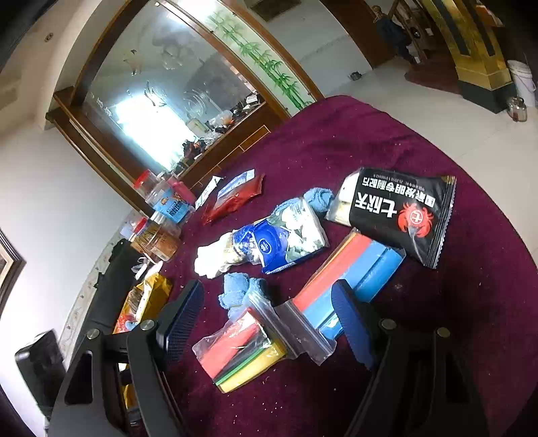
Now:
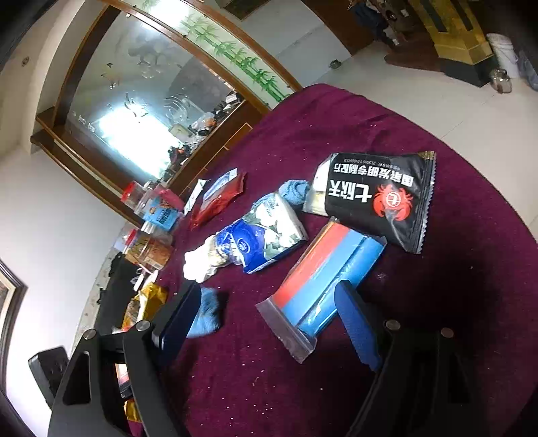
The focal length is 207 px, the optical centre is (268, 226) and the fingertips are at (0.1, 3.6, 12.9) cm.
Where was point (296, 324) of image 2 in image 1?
[317, 327]
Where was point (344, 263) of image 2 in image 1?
[367, 271]
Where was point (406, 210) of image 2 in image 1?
[427, 228]
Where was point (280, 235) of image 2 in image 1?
[304, 240]
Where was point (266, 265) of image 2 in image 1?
[286, 267]
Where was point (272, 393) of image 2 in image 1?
[283, 393]
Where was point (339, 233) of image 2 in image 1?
[362, 243]
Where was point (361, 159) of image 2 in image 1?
[389, 177]
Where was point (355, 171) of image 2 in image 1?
[384, 187]
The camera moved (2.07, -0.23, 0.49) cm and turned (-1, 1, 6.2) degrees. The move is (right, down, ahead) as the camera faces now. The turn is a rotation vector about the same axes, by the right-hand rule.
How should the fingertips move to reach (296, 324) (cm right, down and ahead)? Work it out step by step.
Same point in image 1: (317, 327)
Lens distortion: too large to triangulate
Depth ≈ 13.0 cm
Right of the camera ≈ 2.0 cm
Down from the camera ≈ 6.7 cm
From the fingertips = (right, down, depth) − fingertips = (2.0, 6.7, 13.0) − (0.1, 3.6, 12.9) = (1.9, 3.1, 0.1) cm
If I closed now, would that point be between the fingertips? no
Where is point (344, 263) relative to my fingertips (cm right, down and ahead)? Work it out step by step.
Same point in image 1: (367, 271)
Lens distortion: too large to triangulate
Depth ≈ 12.9 cm
Right of the camera ≈ 5.1 cm
Down from the camera ≈ 2.5 cm
From the fingertips = (right, down, depth) − fingertips = (5.1, 2.5, 12.9) − (0.1, 3.6, 12.9) = (5.0, -1.1, 0.0) cm
If I closed now, would that point be between the fingertips? maybe
